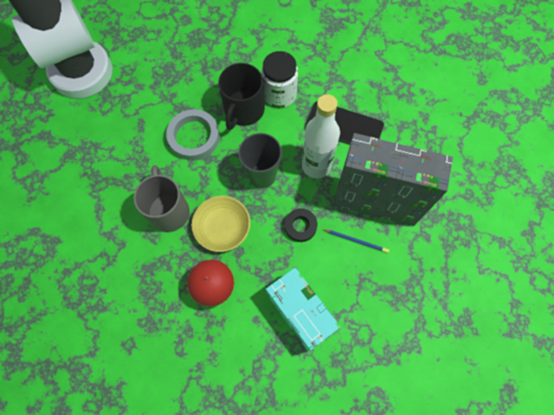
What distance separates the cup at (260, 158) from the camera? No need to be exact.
36 inches.
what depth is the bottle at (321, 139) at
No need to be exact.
30 inches.
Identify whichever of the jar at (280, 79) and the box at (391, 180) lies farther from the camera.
The jar.
